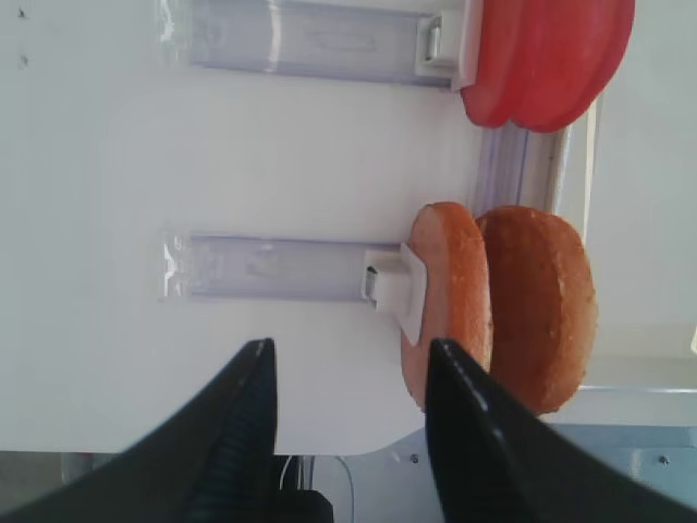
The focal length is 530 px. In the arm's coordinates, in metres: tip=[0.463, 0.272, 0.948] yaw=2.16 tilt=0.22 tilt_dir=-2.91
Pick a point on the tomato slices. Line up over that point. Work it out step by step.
Tomato slices: at (545, 60)
Going straight down, the gripper lands at: (324, 235)
Gap right in the picture ≈ 0.088 m
Gap up in the picture ≈ 0.081 m
Picture right, in the arm's axes = (cos(yaw), sin(yaw)) = (cos(2.16), sin(2.16)) = (-0.556, 0.831)
Picture up, in the arm's axes = (-sin(yaw), cos(yaw)) = (-0.831, -0.556)
Move = gap right * picture right + gap up * picture up = 0.088 * (-0.556, 0.831) + 0.081 * (-0.831, -0.556) = (-0.116, 0.028) m
Target = tip + move = (0.463, 0.272) + (-0.116, 0.028) = (0.347, 0.300) m
Length of the move = sqrt((-0.116)^2 + 0.028^2) = 0.119 m
Lined up before the move (within 0.02 m)? 0.119 >= 0.02, so no
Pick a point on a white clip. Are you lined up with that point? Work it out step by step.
White clip: at (392, 286)
Going straight down, the gripper lands at: (324, 235)
Gap right in the picture ≈ 0.029 m
Gap up in the picture ≈ -0.017 m
Picture right, in the arm's axes = (cos(yaw), sin(yaw)) = (cos(2.16), sin(2.16)) = (-0.556, 0.831)
Picture up, in the arm's axes = (-sin(yaw), cos(yaw)) = (-0.831, -0.556)
Move = gap right * picture right + gap up * picture up = 0.029 * (-0.556, 0.831) + (-0.017) * (-0.831, -0.556) = (-0.002, 0.034) m
Target = tip + move = (0.463, 0.272) + (-0.002, 0.034) = (0.461, 0.306) m
Length of the move = sqrt((-0.002)^2 + 0.034^2) = 0.034 m
Lined up (within 0.02 m)? 0.034 >= 0.02, so no
